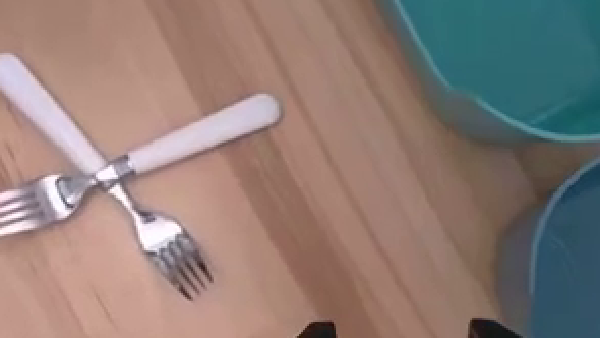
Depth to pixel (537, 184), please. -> That's 0.366 metres.
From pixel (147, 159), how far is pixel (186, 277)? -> Around 0.066 metres, point to point.
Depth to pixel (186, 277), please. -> It's roughly 0.358 metres from the lens.
